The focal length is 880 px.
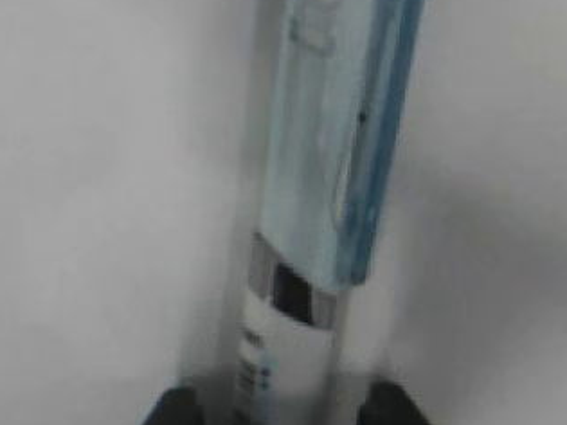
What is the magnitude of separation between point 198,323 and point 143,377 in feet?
0.038

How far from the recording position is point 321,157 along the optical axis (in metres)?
0.100

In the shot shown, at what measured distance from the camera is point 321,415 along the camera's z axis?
11.4 centimetres

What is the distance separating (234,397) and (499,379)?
0.116 feet

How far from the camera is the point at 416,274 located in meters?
0.114

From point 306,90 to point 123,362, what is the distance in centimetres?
4.7

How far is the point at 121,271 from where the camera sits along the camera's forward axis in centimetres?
11.6

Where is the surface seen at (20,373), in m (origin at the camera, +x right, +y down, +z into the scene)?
(-0.036, 0.022, 0.121)

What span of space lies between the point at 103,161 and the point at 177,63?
1.6cm

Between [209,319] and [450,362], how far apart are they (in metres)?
0.033

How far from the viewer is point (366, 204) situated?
0.104m

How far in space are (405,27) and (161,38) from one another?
0.029m

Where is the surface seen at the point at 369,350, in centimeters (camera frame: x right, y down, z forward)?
(1.2, 1.8, 11.7)

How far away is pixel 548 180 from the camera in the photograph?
10.9 cm

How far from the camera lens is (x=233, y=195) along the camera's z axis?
11.2 cm

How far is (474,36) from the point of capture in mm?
104

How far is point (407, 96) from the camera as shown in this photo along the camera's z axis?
107 millimetres

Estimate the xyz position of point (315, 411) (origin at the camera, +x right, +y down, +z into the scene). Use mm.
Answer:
(4, 25, 112)
